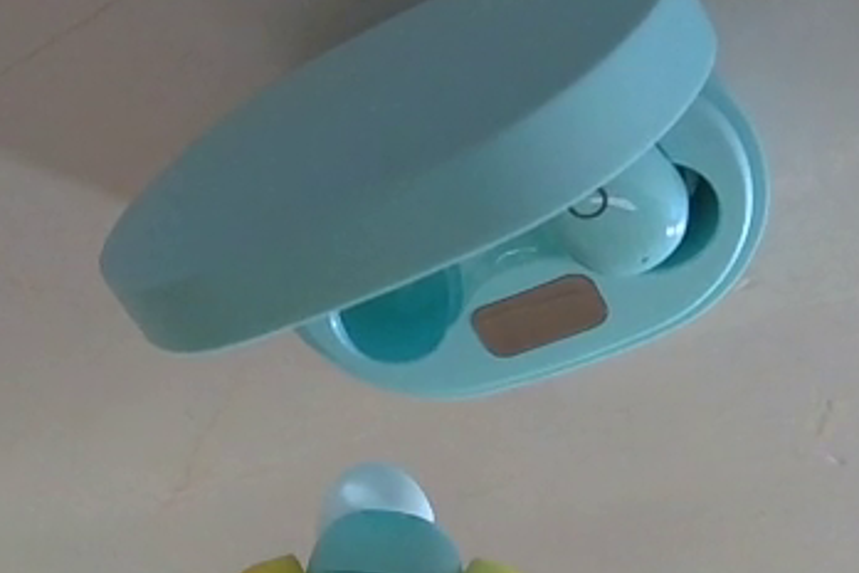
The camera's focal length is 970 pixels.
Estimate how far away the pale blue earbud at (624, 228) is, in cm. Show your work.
Actual size ≈ 1.4 cm
Endpoints: (577, 263), (685, 184)
Size in the image = √((685 - 577)² + (263 - 184)²) = 134 px
Depth = focal length × actual size / size in the image = 970 × 1.4 / 134 = 10.1 cm
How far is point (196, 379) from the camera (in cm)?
15.5
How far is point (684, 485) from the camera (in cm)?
15.3
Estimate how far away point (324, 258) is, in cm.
7.4
